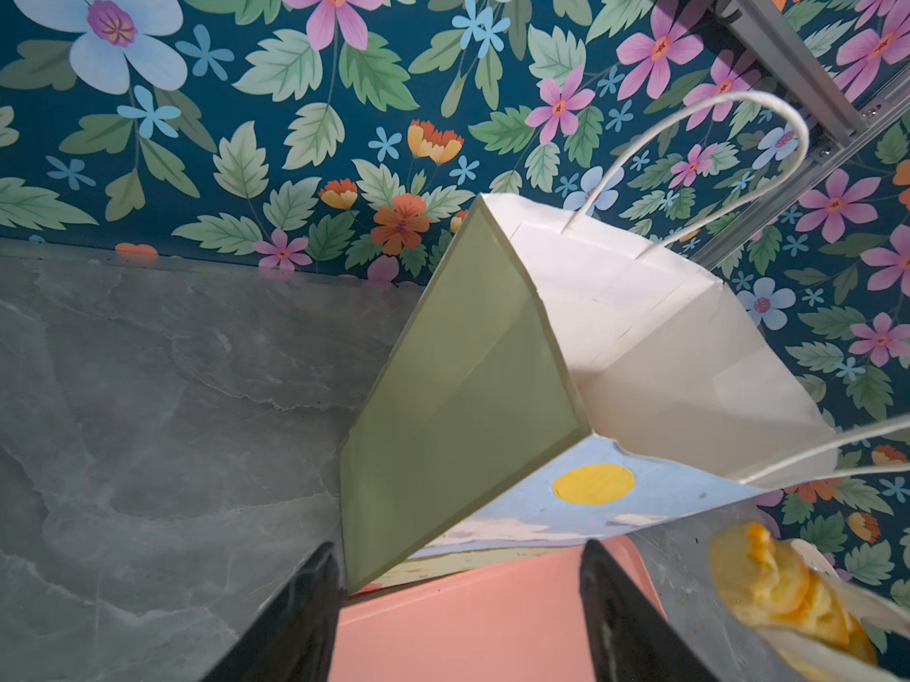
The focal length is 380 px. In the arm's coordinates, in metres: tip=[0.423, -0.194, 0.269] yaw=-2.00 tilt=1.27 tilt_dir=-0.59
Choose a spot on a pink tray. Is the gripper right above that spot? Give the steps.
Pink tray: pixel (491, 623)
Where the gripper would land: (287, 672)
Offset right in the image ≈ 0.156 m
Offset up in the image ≈ 0.035 m
Image right, in the arm's axes = (cos(yaw), sin(yaw)) = (cos(-2.00), sin(-2.00)) = (-0.416, -0.909)
Image up, in the arm's axes = (-sin(yaw), cos(yaw)) = (0.909, -0.416)
Move = offset right × image right + offset up × image up = 0.156 × (-0.416, -0.909) + 0.035 × (0.909, -0.416) = (-0.033, -0.156) m
New position = tip + move = (0.423, -0.194) + (-0.033, -0.156) = (0.390, -0.350) m
Distance to move = √((-0.033)² + (-0.156)²) = 0.159 m
Lined up (within 0.02 m)? 0.159 ≥ 0.02, so no
